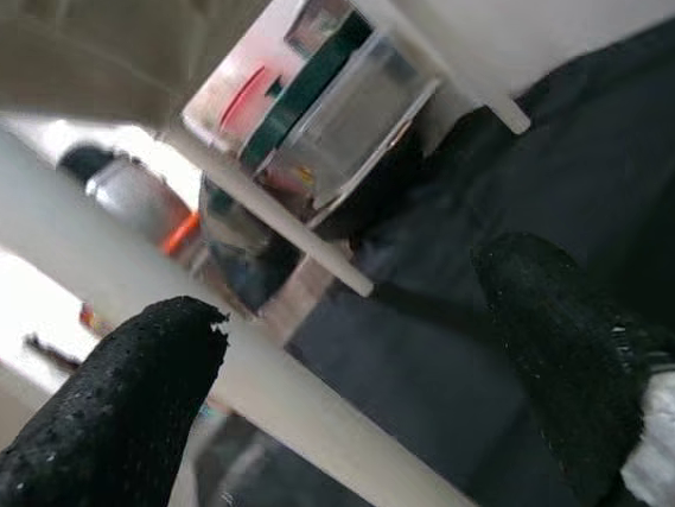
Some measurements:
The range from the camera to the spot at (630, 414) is 0.06 meters.
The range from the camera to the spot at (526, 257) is 0.09 meters.
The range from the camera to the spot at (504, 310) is 0.09 meters.
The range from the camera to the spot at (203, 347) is 0.09 meters.
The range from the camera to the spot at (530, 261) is 0.09 meters.
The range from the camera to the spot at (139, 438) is 0.06 meters.
